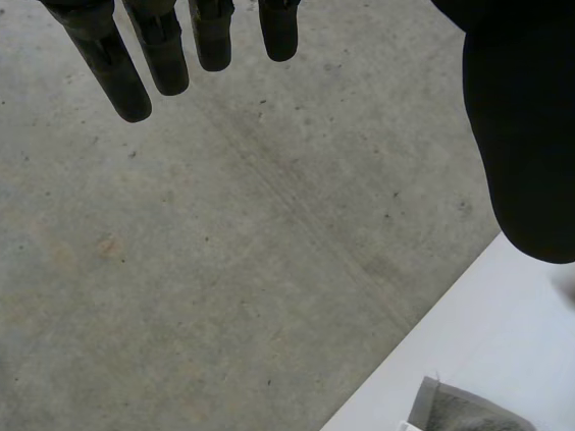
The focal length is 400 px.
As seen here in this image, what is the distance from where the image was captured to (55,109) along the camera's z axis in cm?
60.2

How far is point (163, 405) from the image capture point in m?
0.561

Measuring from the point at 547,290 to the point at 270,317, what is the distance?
35.8 cm

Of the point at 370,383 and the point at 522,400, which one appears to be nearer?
the point at 522,400

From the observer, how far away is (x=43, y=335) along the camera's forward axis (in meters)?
0.554

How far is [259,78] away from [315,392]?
498 mm

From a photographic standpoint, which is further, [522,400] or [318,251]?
[318,251]

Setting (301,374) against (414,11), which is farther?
(414,11)

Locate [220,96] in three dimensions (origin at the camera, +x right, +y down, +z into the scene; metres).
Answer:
(-0.107, -0.192, 0.641)

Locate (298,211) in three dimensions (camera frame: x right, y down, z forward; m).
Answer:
(0.017, -0.007, 0.629)

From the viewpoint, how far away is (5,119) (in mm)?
590

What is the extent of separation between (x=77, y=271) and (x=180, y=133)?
252 millimetres

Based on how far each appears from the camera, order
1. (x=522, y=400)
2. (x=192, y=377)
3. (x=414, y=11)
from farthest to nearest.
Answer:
(x=414, y=11) > (x=192, y=377) > (x=522, y=400)

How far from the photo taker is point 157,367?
56.7 centimetres

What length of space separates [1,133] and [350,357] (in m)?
0.615

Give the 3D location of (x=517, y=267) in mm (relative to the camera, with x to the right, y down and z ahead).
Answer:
(304, 69, 523)

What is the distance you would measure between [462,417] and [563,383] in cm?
8.4

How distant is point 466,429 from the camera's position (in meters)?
0.309

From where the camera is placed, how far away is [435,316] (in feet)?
1.959

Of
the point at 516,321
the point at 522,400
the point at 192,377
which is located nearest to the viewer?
the point at 522,400

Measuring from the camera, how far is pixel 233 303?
59.5cm

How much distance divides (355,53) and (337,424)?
586 millimetres

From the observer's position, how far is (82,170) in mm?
594
